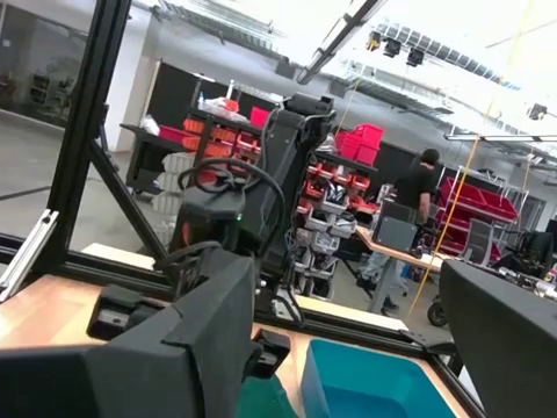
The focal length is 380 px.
[request] Can you see whether the spot at (410, 243) or the spot at (272, 286) is farther from the camera? Tell me briefly.
[reply] The spot at (410, 243).
[request] Can you see whether the spot at (410, 309) or the spot at (282, 379) is farther from the camera? Tell me briefly.
[reply] The spot at (410, 309).
[request] Can you see whether the spot at (330, 179) or the spot at (95, 151) is farther from the camera? Tell me briefly.
[reply] The spot at (330, 179).
[request] What depth does the camera see the spot at (388, 280) at? Tell me briefly.
[reply] Looks like 2.66 metres.
